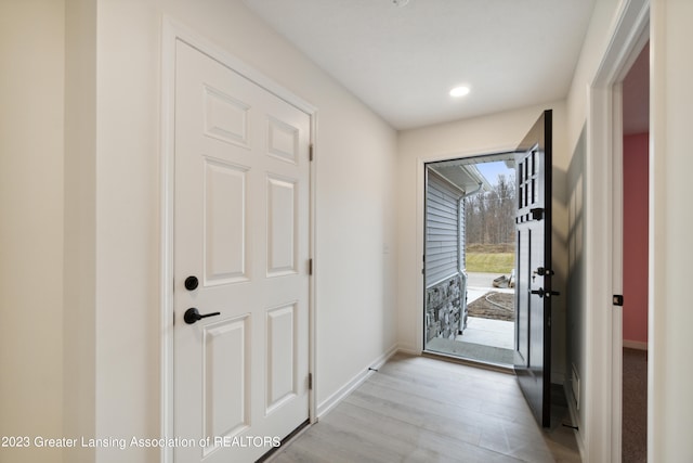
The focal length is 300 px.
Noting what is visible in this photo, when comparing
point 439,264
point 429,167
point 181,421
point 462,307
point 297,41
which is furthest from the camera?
point 462,307

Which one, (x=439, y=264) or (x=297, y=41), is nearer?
(x=297, y=41)

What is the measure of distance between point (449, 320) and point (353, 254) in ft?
8.56

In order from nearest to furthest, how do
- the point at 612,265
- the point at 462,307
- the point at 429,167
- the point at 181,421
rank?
the point at 181,421 → the point at 612,265 → the point at 429,167 → the point at 462,307

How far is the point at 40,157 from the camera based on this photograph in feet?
3.70

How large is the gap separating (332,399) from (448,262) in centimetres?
301

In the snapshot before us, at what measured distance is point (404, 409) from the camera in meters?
2.22

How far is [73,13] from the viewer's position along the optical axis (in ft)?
3.78

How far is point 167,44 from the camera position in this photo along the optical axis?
124 cm

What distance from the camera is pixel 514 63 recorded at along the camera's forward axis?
6.93 ft

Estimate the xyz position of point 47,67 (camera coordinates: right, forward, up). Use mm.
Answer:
(-1156, 1142, 631)

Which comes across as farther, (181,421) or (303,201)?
(303,201)

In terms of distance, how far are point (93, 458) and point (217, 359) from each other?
20.2 inches

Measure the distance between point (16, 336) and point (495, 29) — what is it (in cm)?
272

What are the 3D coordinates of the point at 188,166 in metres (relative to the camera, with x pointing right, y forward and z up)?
(-0.71, 1.33, 0.29)

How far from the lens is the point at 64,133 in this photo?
117 cm

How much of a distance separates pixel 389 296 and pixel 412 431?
1.44 meters

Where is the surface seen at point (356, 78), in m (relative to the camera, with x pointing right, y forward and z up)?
(0.08, 2.37, 1.22)

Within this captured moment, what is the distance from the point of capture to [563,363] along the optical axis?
2.55 m

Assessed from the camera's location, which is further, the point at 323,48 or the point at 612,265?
the point at 323,48

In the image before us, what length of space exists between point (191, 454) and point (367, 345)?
1.76 m

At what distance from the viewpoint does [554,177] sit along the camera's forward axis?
2.66 meters

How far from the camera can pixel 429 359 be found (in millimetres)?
3145
